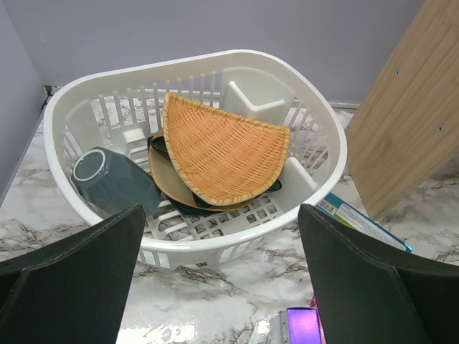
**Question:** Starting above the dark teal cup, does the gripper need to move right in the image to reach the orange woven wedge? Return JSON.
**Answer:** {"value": "yes"}

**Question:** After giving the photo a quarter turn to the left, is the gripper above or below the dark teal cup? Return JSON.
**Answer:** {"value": "above"}

